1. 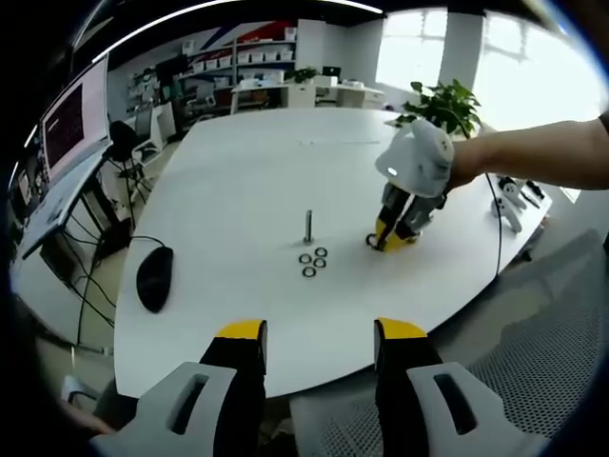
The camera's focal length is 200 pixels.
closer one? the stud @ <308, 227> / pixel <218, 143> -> stud @ <308, 227>
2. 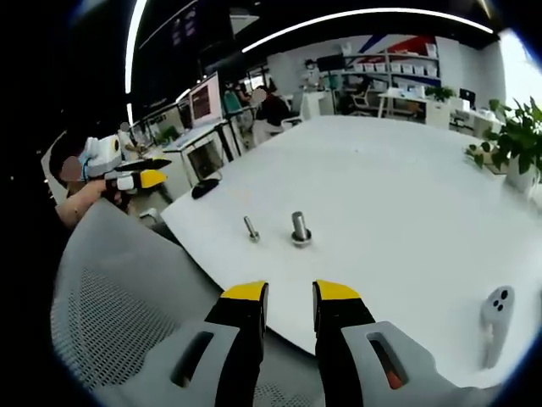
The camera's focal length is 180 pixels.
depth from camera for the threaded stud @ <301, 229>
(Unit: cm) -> 29.9
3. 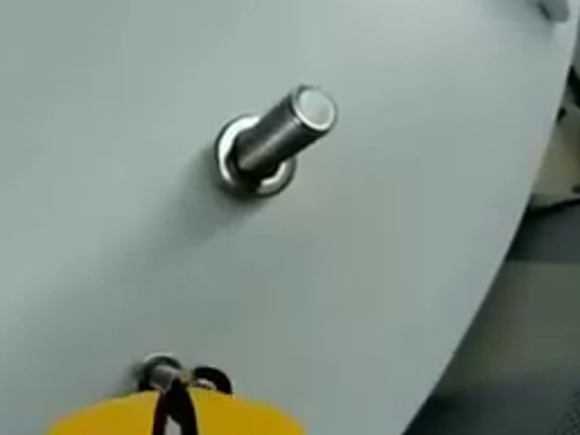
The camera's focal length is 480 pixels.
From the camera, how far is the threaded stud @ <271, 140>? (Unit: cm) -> 17.3
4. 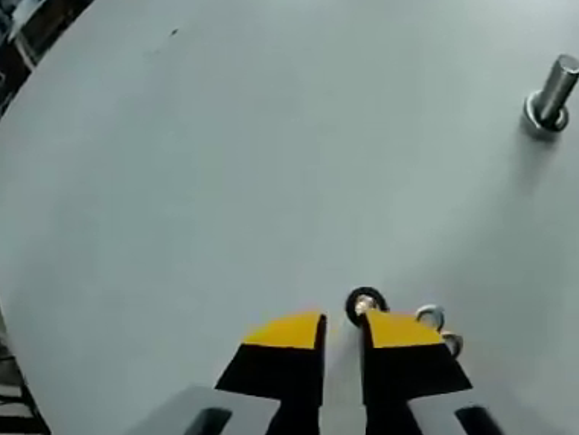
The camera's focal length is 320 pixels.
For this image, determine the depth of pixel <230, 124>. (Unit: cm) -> 27.5
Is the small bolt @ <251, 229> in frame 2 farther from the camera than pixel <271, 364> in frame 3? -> Yes
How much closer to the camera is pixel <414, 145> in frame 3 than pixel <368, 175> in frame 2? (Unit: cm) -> 17.6
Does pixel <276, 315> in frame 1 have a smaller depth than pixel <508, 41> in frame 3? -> Yes
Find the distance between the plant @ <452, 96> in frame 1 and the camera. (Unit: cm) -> 64.6
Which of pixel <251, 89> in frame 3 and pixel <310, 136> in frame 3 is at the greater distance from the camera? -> pixel <251, 89> in frame 3
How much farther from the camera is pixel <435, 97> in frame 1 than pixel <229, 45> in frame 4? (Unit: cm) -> 37.4
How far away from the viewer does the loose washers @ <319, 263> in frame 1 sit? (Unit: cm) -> 29.5
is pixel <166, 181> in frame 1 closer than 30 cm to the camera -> No
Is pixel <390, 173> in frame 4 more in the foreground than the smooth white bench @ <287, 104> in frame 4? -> Yes
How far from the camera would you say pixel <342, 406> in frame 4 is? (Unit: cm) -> 17.7
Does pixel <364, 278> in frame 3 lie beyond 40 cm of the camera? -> No
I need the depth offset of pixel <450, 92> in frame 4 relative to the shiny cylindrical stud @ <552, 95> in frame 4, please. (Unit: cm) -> 7.2
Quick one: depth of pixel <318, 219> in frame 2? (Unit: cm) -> 36.6
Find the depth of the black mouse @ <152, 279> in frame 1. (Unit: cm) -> 21.8
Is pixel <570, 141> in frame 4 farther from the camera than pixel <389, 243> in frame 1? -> No
